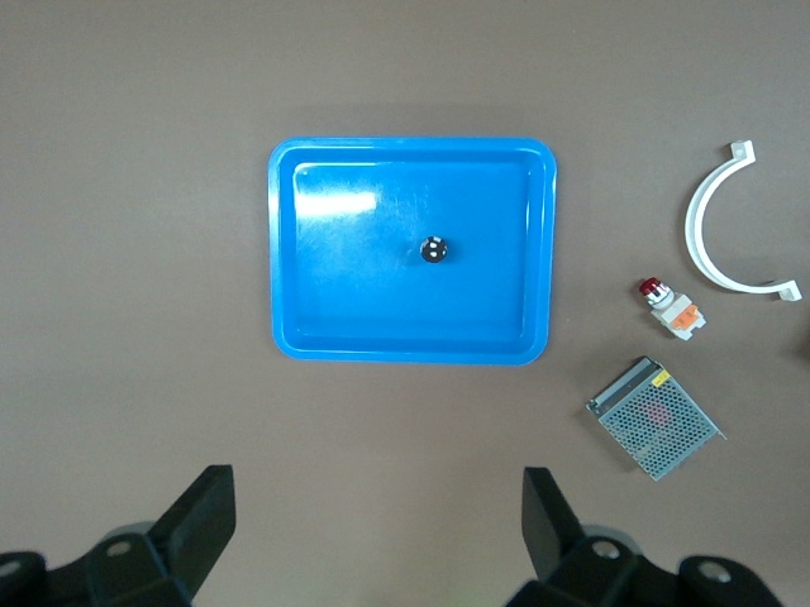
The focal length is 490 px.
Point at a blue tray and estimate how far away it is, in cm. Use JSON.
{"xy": [342, 290], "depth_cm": 61.8}
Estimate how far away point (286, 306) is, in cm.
60.3
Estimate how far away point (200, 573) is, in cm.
12.9
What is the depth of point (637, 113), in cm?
57.1
